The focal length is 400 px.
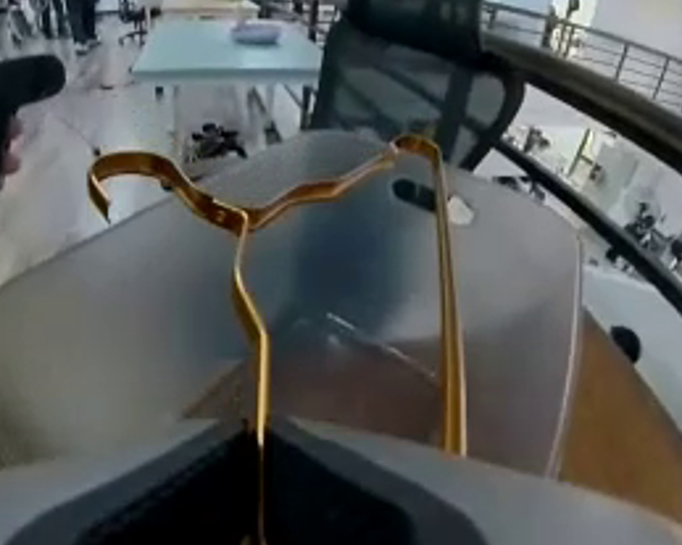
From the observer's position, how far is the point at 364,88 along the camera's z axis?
34.92 inches

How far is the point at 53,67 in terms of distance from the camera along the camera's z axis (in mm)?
163

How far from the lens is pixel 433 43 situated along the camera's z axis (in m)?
0.731

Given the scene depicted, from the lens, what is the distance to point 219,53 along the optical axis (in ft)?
4.611

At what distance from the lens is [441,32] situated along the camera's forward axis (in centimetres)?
70.9

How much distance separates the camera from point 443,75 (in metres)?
0.747

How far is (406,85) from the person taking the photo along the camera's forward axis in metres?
0.810
